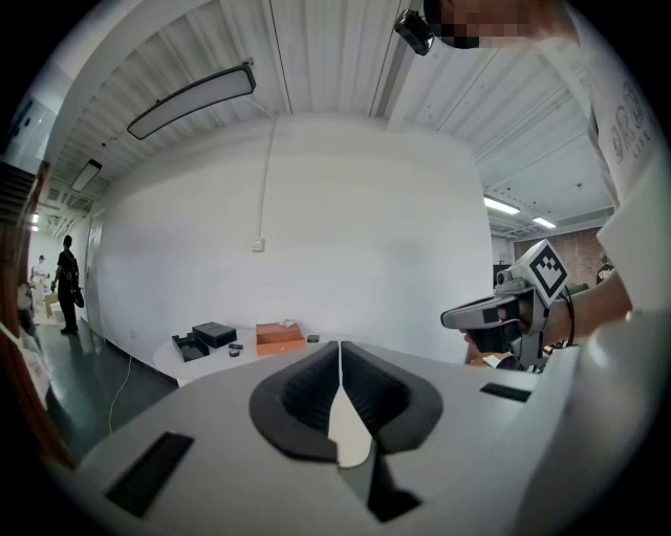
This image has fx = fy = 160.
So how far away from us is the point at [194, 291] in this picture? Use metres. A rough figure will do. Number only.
0.98
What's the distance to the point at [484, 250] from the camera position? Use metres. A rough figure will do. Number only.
1.08
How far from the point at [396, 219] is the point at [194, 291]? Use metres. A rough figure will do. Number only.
1.62
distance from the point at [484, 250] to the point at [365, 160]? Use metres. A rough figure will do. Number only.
1.27
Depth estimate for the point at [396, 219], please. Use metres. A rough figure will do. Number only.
1.06
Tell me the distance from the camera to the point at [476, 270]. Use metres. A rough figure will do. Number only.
1.07
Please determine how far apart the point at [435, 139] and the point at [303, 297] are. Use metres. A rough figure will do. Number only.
1.84
